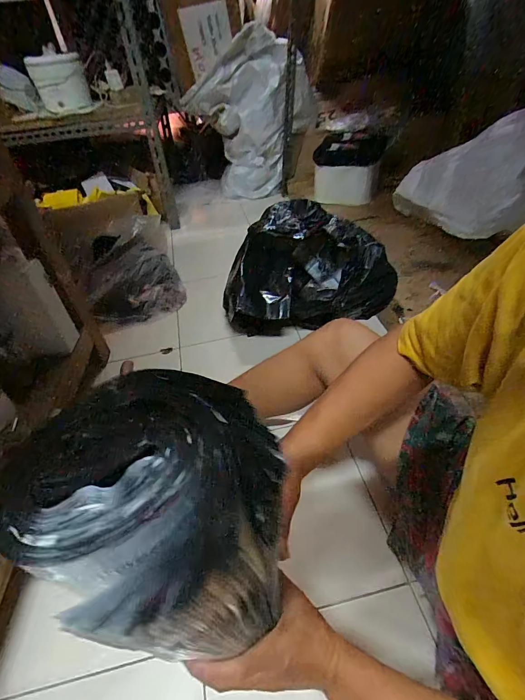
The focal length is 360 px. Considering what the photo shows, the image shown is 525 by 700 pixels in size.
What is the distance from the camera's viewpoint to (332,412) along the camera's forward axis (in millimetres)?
393

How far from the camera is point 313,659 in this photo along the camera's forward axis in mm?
350

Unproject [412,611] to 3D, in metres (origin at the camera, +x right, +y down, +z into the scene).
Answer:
(0.205, 0.357, 0.493)

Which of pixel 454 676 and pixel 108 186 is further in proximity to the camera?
pixel 108 186

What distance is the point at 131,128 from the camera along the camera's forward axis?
1.207 metres

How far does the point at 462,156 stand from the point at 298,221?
0.513 meters

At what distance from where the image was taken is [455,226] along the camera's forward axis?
100.3 cm

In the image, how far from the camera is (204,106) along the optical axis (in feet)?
4.468

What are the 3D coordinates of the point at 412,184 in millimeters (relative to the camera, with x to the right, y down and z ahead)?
(465, -513, 1117)

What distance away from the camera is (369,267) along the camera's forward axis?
828 mm

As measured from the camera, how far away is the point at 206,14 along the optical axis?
3.900 feet

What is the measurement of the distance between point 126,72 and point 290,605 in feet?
4.954

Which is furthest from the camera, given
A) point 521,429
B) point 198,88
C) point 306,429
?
point 198,88

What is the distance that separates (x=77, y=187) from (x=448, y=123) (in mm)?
1377

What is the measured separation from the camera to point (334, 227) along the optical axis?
997 mm

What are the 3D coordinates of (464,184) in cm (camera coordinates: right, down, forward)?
(56.2, -45.9, 100.3)

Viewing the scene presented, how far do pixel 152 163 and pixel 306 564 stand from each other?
53.62 inches

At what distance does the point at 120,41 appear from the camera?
1.139 meters

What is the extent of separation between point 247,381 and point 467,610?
16.73 inches

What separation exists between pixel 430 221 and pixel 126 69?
3.579ft

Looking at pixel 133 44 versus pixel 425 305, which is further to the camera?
pixel 133 44

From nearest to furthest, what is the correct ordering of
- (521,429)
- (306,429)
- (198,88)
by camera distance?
(521,429)
(306,429)
(198,88)

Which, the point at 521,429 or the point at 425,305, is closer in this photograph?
the point at 521,429
